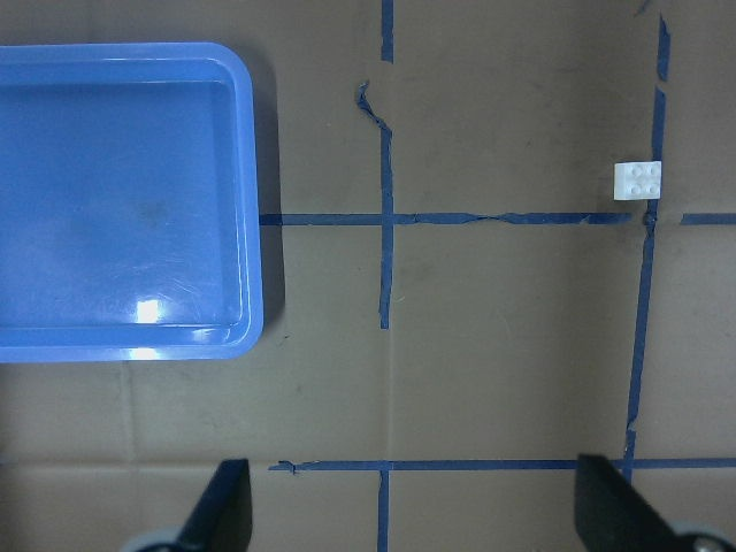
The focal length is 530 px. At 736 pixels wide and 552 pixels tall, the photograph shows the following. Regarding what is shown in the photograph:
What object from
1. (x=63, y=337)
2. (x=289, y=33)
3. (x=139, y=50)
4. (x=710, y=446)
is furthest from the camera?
(x=710, y=446)

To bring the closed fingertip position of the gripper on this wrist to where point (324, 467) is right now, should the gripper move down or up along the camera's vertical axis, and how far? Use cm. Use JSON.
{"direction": "down", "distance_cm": 13.0}

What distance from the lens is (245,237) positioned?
0.455 metres

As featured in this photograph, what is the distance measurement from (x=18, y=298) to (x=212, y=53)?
288mm

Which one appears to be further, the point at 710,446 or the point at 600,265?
the point at 710,446

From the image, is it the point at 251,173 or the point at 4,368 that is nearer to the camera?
the point at 251,173

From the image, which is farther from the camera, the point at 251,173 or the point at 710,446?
the point at 710,446

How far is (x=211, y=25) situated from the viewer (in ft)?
1.490

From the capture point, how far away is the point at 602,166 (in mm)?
475

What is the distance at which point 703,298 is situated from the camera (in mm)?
496

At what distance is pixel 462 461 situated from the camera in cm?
52.4

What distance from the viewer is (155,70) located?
0.445 m

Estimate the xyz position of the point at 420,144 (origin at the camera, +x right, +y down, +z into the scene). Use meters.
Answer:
(0.044, -0.116, 0.471)

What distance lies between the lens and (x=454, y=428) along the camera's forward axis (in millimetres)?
517

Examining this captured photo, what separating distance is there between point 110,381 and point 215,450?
0.391 feet

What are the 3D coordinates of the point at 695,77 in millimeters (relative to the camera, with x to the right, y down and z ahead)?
(282, -173, 463)

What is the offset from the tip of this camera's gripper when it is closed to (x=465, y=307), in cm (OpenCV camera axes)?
(7.6, -2.8, 33.6)

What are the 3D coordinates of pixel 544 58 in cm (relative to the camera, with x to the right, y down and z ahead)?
(15.0, -18.7, 45.9)

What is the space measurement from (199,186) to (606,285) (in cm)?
38.1

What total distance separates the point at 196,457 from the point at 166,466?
0.031 metres

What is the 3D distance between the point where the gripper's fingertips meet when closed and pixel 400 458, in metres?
0.382

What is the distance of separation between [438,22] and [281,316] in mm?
293

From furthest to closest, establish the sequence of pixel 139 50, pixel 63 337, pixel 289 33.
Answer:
pixel 63 337
pixel 289 33
pixel 139 50

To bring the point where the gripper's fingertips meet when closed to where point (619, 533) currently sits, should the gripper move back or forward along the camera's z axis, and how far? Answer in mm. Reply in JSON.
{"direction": "back", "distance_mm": 41}

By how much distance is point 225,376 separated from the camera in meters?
0.507

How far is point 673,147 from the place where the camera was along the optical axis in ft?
1.551

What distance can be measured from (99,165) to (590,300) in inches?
18.13
